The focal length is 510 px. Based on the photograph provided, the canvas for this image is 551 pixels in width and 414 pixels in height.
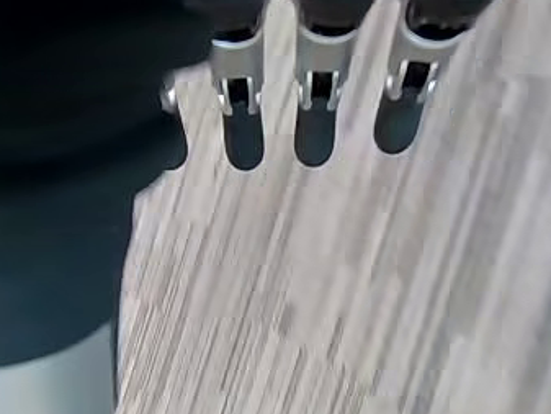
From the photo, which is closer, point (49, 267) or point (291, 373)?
point (49, 267)

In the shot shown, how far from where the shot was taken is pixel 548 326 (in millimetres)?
597

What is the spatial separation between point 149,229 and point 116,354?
114.9 centimetres

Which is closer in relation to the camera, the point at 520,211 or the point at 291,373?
the point at 520,211

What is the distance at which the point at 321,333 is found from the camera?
79.2cm

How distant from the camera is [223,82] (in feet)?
0.444

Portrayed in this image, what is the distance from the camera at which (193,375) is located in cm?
95.8

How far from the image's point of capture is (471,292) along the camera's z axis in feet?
2.174

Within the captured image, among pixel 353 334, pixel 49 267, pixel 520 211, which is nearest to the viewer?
pixel 49 267

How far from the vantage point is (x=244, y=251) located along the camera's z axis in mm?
949

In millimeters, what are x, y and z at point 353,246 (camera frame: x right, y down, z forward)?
(118, 60, 795)

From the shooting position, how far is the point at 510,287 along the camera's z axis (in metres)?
0.634

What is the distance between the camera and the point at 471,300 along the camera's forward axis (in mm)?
660

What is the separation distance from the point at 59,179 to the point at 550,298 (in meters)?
0.649

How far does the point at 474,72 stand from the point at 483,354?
0.364 meters

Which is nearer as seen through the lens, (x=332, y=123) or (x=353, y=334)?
(x=332, y=123)

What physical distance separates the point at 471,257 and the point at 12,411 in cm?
67.6

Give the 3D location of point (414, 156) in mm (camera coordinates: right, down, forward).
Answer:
(193, -69, 765)

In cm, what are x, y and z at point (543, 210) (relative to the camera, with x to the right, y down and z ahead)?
(30.5, 0.6, 63.4)

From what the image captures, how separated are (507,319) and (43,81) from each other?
2.180 ft

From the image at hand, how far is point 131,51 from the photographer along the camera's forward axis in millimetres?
53

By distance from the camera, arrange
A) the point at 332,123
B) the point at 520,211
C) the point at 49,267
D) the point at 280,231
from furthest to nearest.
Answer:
the point at 280,231, the point at 520,211, the point at 332,123, the point at 49,267

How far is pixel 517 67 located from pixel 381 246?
27.5cm
